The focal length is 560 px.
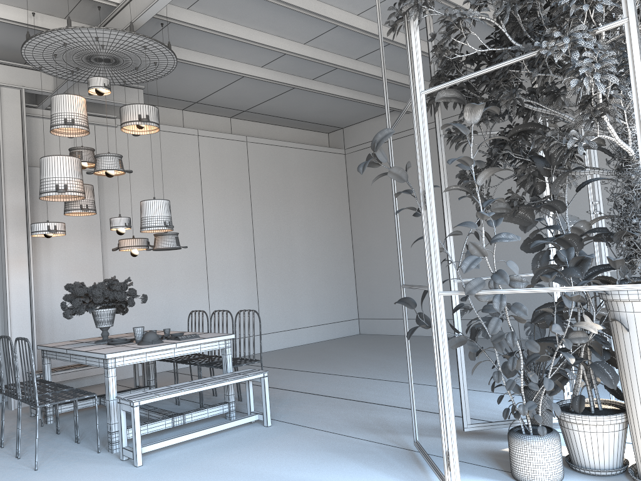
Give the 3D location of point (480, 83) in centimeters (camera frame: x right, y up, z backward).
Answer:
(108, 106, -376)

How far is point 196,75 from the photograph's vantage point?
8120 millimetres

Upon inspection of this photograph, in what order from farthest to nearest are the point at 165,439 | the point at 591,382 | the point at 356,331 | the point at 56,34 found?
the point at 356,331 > the point at 56,34 > the point at 165,439 > the point at 591,382

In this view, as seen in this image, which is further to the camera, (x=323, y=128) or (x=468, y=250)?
(x=323, y=128)

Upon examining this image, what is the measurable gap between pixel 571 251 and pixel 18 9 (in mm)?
5877

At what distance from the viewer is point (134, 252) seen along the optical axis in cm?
619

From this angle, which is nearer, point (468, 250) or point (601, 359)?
point (468, 250)

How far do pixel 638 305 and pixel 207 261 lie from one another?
23.6 ft

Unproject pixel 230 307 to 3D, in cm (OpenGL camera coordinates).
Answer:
(-152, -114, -940)

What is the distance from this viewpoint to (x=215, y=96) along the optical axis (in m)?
9.11

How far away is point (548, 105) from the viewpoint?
3.56 meters

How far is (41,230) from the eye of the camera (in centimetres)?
552

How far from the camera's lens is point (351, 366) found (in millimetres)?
7596

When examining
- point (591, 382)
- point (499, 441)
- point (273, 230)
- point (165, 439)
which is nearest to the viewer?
point (591, 382)

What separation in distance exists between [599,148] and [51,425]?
5442mm

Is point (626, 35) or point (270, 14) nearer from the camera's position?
point (626, 35)

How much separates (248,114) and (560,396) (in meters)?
7.27

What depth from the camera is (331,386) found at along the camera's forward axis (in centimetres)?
636

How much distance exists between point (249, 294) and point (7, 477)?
581 cm

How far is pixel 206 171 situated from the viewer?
30.7ft

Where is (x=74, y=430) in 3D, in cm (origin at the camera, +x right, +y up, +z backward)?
(-214, -166, -484)

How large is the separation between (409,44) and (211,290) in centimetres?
672

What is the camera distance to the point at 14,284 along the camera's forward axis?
6.64 metres
